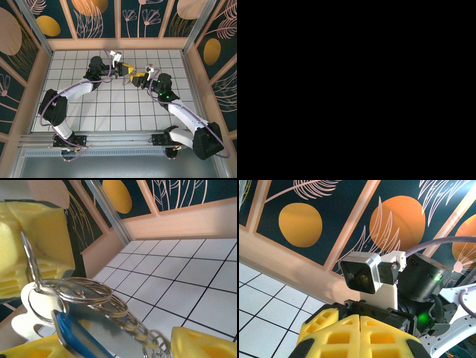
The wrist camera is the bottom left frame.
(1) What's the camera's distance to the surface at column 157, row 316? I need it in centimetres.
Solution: It's about 42.3 cm away.
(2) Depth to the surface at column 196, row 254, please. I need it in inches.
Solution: Estimated at 20.9 in.
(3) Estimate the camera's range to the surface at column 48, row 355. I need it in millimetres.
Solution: Around 70 mm.
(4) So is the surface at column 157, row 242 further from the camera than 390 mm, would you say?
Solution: Yes.
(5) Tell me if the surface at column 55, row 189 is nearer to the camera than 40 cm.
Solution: No.
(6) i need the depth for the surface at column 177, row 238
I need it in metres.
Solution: Somewhere near 0.672 m.
